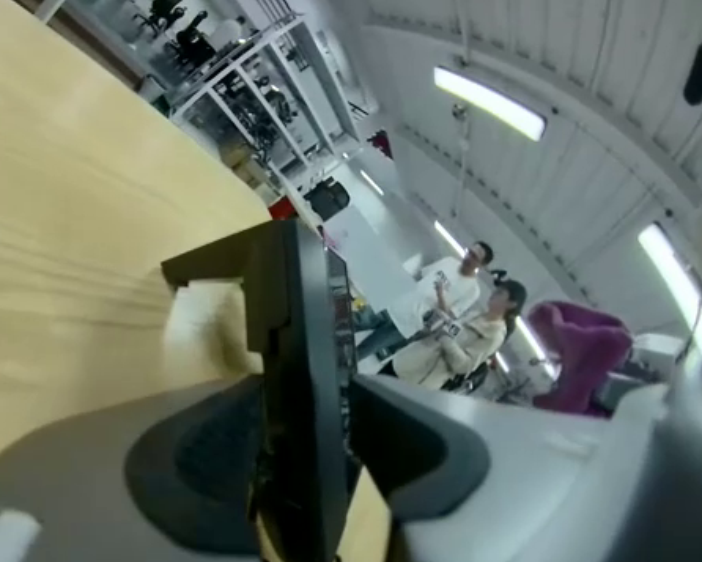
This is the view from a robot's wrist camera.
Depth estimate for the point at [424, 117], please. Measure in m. 3.104 meters
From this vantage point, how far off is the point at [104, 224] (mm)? 98 millimeters
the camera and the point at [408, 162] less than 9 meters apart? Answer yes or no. yes
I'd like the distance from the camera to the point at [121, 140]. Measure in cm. 13.5 centimeters
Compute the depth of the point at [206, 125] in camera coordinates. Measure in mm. 2326 millimeters
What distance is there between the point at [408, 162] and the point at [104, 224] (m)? 5.087 meters
